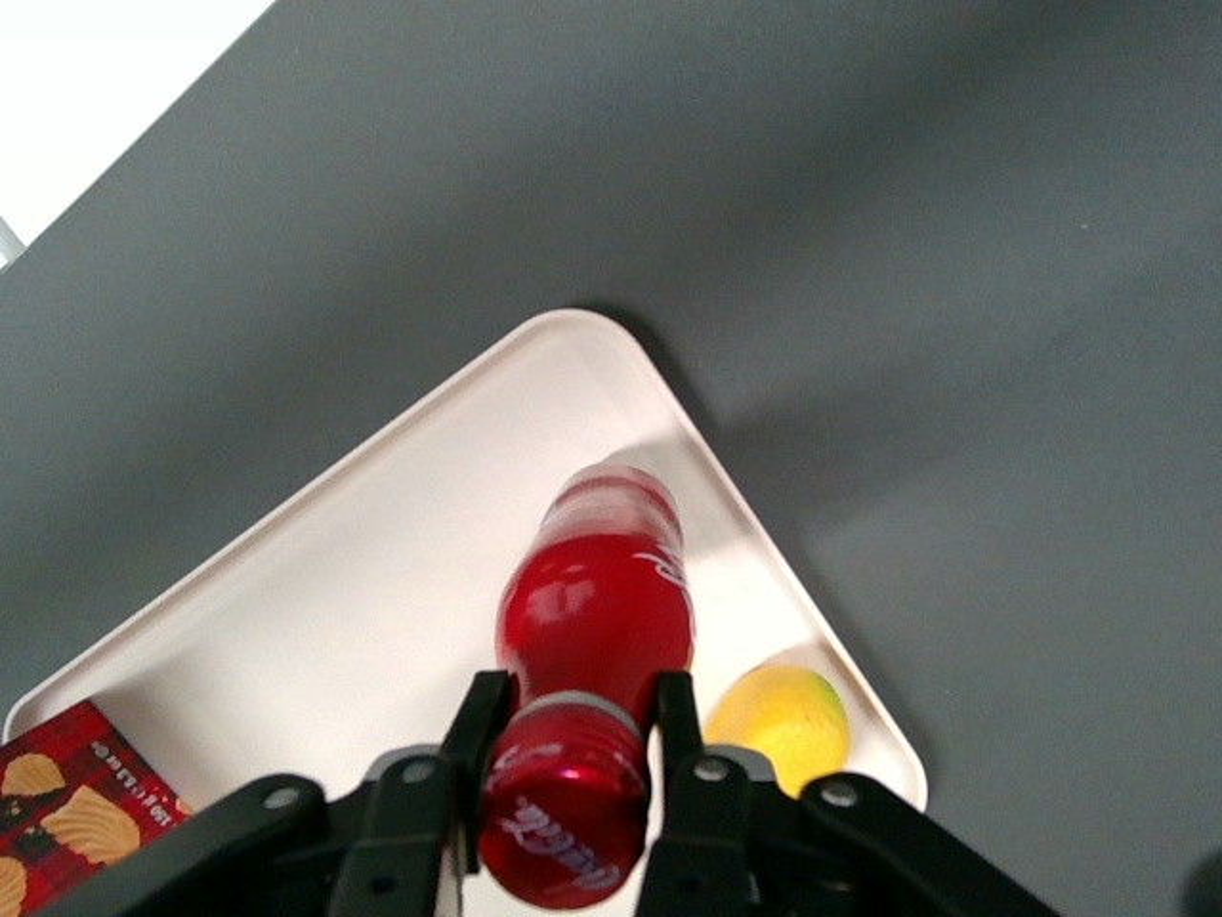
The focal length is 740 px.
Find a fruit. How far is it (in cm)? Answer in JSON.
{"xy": [783, 711], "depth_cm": 26.7}
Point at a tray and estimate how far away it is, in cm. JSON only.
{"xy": [329, 640], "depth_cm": 33.0}
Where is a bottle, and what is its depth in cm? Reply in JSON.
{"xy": [596, 610], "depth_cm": 15.8}
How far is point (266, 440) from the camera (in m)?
0.318
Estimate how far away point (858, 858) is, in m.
0.090
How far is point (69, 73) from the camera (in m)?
0.316
